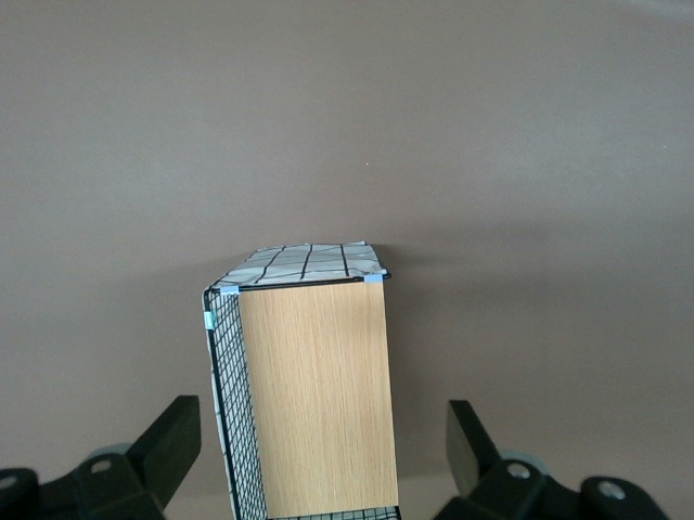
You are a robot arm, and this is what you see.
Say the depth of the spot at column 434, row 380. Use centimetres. 57.9
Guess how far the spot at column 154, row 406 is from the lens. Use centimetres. 58.5
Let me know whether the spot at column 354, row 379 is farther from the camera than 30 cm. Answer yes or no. yes
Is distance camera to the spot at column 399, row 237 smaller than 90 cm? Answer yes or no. yes
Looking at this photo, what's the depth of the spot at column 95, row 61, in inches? 20.0
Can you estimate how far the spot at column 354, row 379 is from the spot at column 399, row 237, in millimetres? 217
